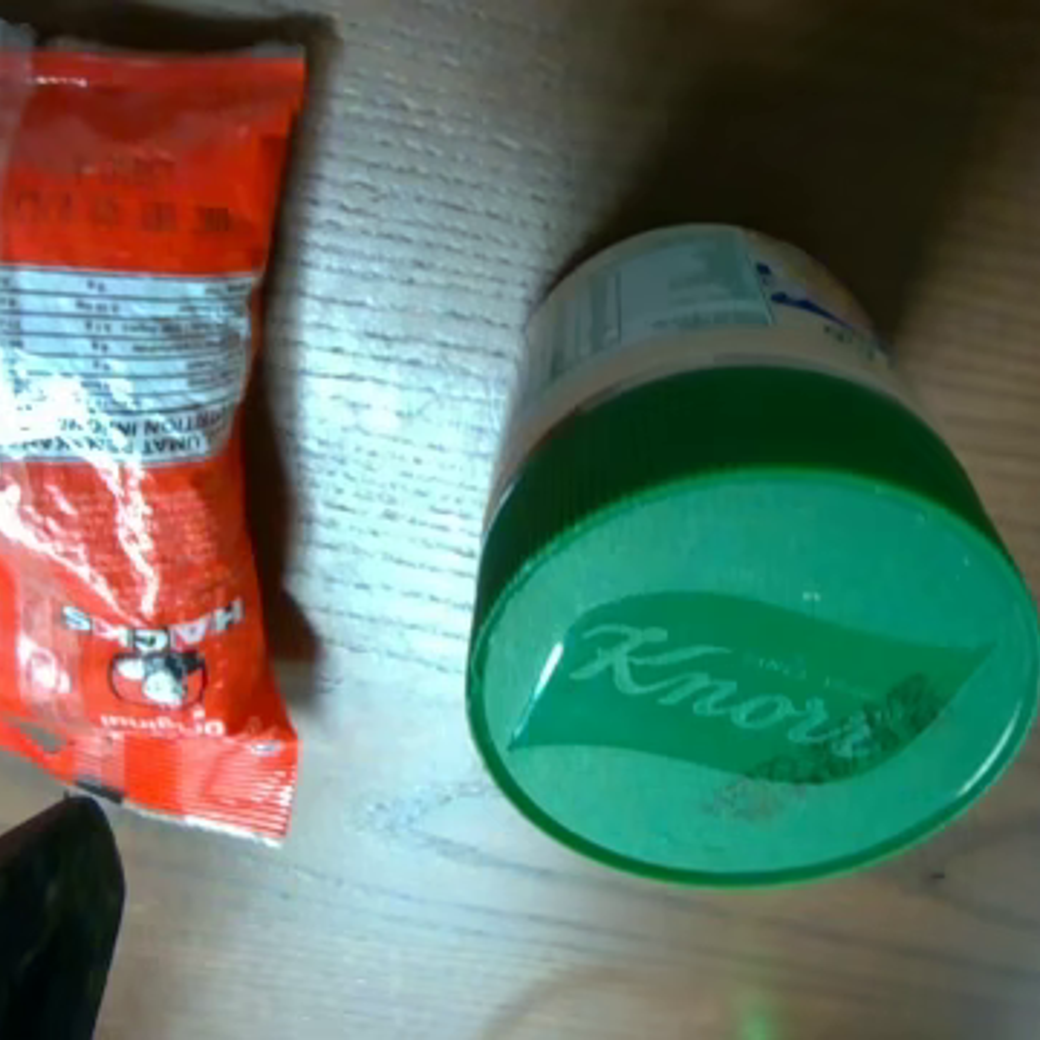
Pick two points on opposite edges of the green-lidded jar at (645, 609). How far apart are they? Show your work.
True size ~ 6.0 cm
Edges: (468, 706), (945, 446)
Size in the image = sqrt((945 - 468)**2 + (706 - 446)**2) = 543 px
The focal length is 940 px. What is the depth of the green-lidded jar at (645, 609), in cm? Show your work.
Depth = focal length * true size / size in the image = 940 * 6.0 / 543 = 10.4 cm
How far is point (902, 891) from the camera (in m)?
0.26
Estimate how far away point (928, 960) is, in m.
0.28
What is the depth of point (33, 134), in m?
0.13
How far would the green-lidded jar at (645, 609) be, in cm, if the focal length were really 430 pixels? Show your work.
Depth = focal length * true size / size in the image = 430 * 6.0 / 543 = 4.8 cm
